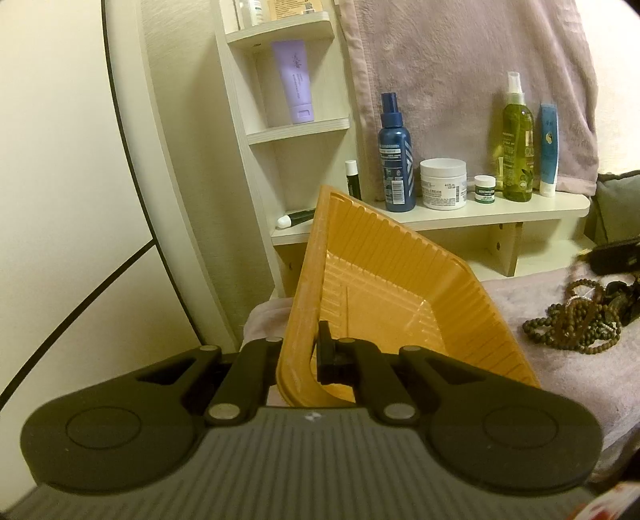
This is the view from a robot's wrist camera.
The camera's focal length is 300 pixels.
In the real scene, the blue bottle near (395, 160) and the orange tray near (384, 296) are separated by 0.162 metres, point to point.
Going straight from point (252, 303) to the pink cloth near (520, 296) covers 0.452 metres.
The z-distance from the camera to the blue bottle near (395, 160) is 0.341 metres.
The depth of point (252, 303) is 0.555 metres.
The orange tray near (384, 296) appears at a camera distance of 0.309 metres.
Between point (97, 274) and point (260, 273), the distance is 0.276 metres.
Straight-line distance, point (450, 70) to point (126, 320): 0.572 metres.
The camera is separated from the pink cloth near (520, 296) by 0.313 metres.
